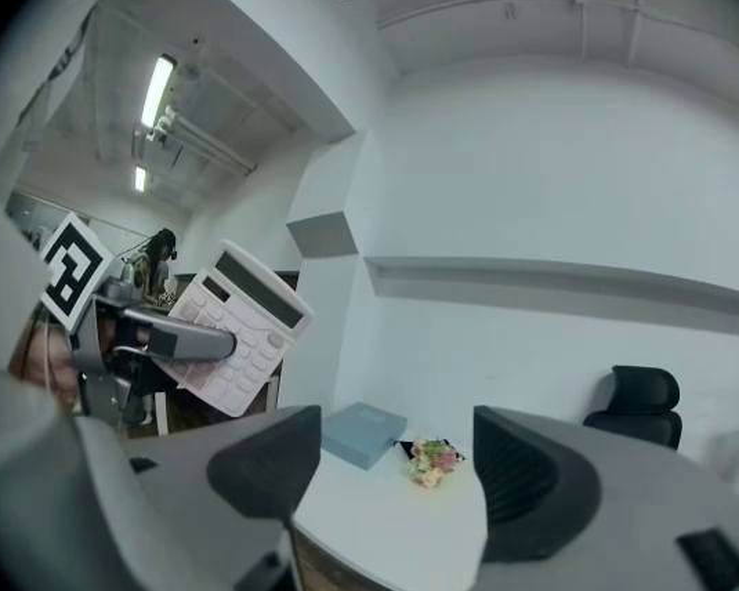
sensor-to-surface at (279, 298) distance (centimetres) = 19.0
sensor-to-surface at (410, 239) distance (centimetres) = 85.1
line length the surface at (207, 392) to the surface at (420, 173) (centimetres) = 108.8
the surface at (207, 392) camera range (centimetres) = 16.9
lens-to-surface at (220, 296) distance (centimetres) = 17.9
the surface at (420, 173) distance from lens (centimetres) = 91.1
